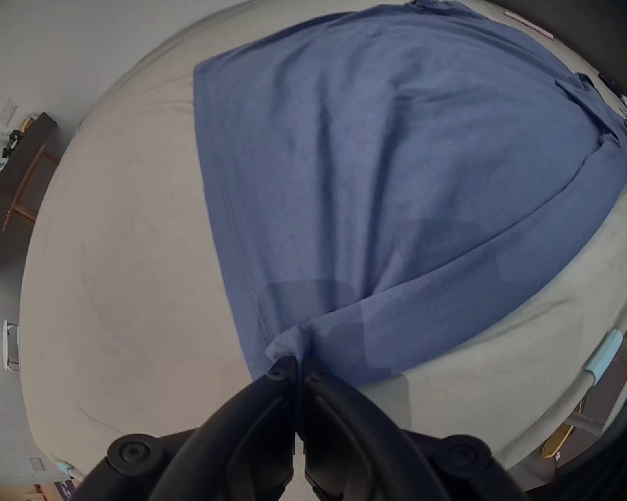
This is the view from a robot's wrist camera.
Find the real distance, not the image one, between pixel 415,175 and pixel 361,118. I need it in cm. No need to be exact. approx. 6 centimeters
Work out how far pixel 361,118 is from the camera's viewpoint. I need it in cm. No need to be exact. approx. 16 centimeters
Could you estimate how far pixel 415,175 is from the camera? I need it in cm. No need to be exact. approx. 13 centimeters
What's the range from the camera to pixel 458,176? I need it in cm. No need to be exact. approx. 13 centimeters
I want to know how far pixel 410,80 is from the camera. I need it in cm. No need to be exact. approx. 16 centimeters
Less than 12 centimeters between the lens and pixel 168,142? no
